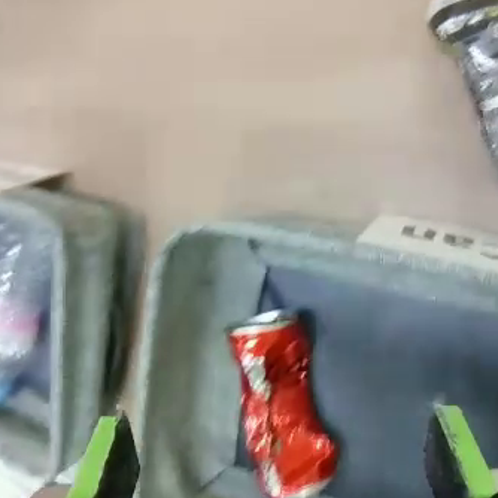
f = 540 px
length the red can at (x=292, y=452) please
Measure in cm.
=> 12.7 centimeters
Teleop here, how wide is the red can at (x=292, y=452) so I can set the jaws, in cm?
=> 4.7 centimeters
